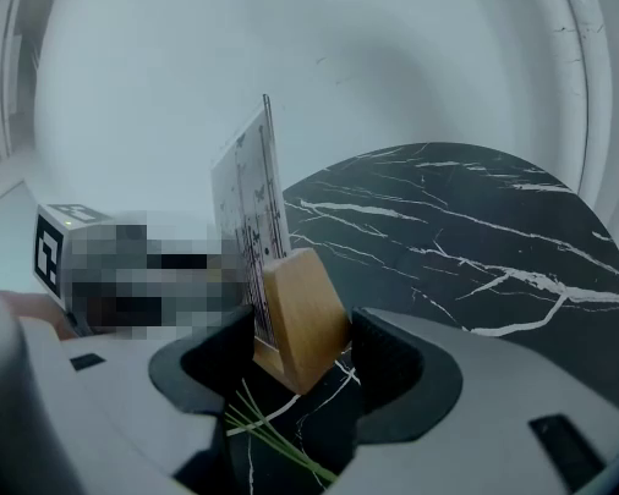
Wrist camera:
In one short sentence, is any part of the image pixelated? Yes, an area on the left side of the image is pixelated.
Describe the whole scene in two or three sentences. A gripper with dark, padded fingers holds a wooden piece with a thin, patterned panel standing up from it. Behind it are a black surface with white marble-like veins and a plain pale area. On the left is a partly pixelated device with a black-and-white square marker, and some thin green strands lie near the bottom.
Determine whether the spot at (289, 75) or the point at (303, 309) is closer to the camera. point at (303, 309)
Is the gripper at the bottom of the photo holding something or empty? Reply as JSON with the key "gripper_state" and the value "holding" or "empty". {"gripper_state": "holding"}
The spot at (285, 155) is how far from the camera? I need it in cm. 54.0
